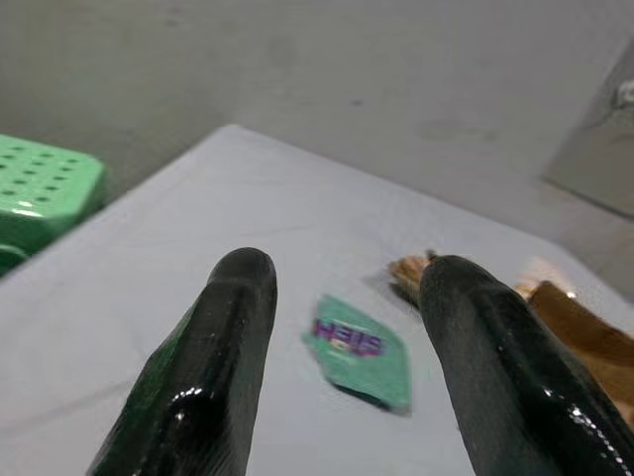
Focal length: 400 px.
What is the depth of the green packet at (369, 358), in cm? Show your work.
Actual size: about 7.7 cm
Edge pixels: (309, 329), (410, 379)
Apparent size = sqrt((410 - 309)^2 + (379 - 329)^2) = 113 px
Depth = focal length * actual size / apparent size = 400 * 7.7 / 113 = 27.3 cm
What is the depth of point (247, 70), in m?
0.833
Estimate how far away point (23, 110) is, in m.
0.844
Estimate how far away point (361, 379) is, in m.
0.250
